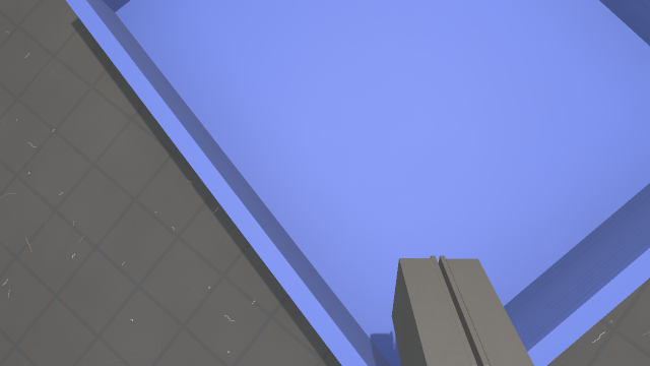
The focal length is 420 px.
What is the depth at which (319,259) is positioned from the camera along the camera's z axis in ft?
0.71

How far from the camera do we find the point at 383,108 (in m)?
0.23

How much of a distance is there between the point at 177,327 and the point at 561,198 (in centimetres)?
20.8

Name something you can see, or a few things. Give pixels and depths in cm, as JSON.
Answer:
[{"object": "bin", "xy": [410, 145], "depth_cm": 22.2}]

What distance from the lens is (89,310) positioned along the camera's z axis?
22.7cm

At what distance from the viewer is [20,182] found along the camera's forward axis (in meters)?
0.24

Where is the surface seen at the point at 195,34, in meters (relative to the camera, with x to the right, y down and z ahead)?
(-0.076, -0.087, 0.244)

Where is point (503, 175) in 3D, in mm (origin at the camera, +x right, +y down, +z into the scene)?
(91, -4, 215)

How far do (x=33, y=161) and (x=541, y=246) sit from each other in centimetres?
28.4

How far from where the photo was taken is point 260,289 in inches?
8.66

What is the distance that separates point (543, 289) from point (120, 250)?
0.706 feet

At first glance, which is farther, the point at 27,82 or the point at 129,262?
the point at 27,82

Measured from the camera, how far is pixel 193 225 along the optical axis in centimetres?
22.9

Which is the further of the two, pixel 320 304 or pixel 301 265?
pixel 301 265

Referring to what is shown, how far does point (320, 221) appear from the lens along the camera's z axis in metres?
0.22

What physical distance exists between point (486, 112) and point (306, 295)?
0.14m

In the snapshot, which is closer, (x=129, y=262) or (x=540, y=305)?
(x=540, y=305)

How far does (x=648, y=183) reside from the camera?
20.8 cm
